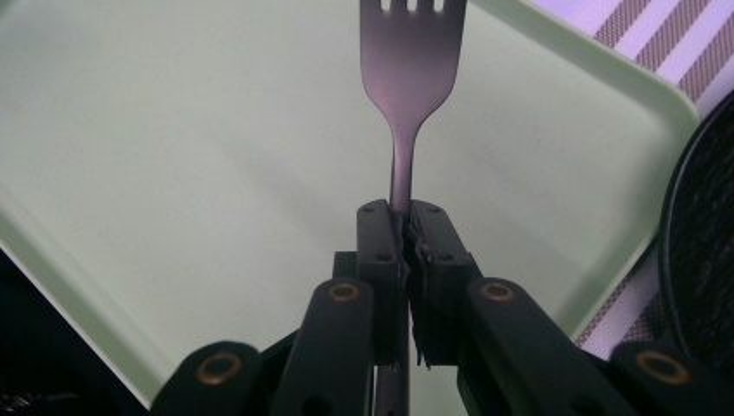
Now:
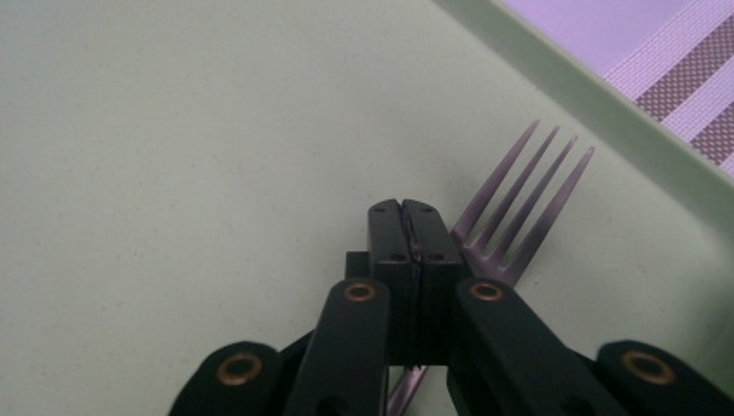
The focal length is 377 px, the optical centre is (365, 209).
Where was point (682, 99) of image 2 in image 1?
[629, 26]
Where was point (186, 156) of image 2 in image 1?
[305, 146]
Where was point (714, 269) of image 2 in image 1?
[652, 141]
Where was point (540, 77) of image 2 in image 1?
[526, 34]
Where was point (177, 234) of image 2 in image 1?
[317, 195]
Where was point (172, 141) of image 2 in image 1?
[292, 138]
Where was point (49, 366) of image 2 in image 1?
[273, 281]
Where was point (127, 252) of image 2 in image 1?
[291, 211]
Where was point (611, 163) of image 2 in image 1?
[582, 86]
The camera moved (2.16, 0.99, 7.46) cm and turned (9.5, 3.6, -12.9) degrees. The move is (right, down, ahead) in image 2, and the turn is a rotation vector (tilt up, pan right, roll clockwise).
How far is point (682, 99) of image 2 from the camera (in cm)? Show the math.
Match in image 1: (629, 26)
Lens distortion: small
Corrected for the turn = (629, 26) rotated by (-9.5, -3.6, 12.9) degrees = (608, 157)
Disparity in x = 608 - 682 = -74 px
Pixels from centre = 608 - 365 = 243 px
Depth = (focal length × move right - pixels from centre × move ahead) / disparity = (377 × 2.16 - 243 × 7.46) / (-74) = (814.32 - 1812.78) / (-74) = -998.46 / (-74) = 13.5 cm
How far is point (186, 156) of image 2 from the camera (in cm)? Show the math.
Match in image 1: (305, 146)
Lens distortion: small
Corrected for the turn = (305, 146) rotated by (-9.5, -3.6, 12.9) degrees = (290, 194)
Disparity in x = 290 - 186 = 104 px
Pixels from centre = 290 - 365 = -75 px
Depth = (focal length × move right - pixels from centre × move ahead) / disparity = (377 × 2.16 - (-75) × 7.46) / 104 = (814.32 - (-559.5)) / 104 = 1373.82 / 104 = 13.2 cm
